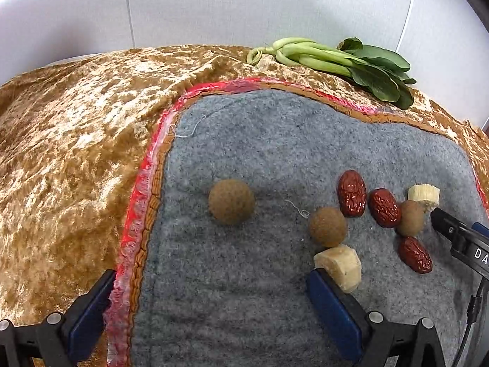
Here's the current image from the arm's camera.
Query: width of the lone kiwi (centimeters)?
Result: 2.3 cm
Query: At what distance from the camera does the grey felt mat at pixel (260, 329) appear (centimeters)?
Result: 8.3 cm
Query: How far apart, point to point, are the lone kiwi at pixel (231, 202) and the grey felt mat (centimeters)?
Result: 6.0 cm
